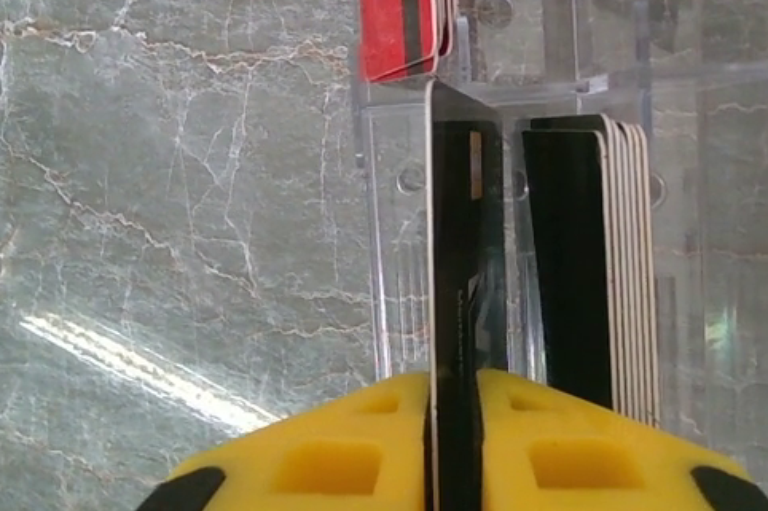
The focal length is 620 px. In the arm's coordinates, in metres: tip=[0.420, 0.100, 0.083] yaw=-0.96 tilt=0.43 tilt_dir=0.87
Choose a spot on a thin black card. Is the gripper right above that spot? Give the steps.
Thin black card: pixel (453, 234)
Going straight down, the gripper lands at: (458, 399)
Offset right in the picture: about 0.000 m
Offset up in the picture: about 0.026 m
Picture right, in the arm's axes = (cos(yaw), sin(yaw)) = (cos(-0.96), sin(-0.96)) = (0.574, -0.819)
Picture up, in the arm's axes = (-sin(yaw), cos(yaw)) = (0.819, 0.574)
Move = offset right * picture right + offset up * picture up = 0.000 * (0.574, -0.819) + 0.026 * (0.819, 0.574) = (0.021, 0.015) m
Goal = tip + move = (0.420, 0.100) + (0.021, 0.015) = (0.441, 0.115) m
Distance to move = sqrt(0.021^2 + 0.015^2) = 0.026 m
Lined up (within 0.02 m)? 0.026 >= 0.02, so no
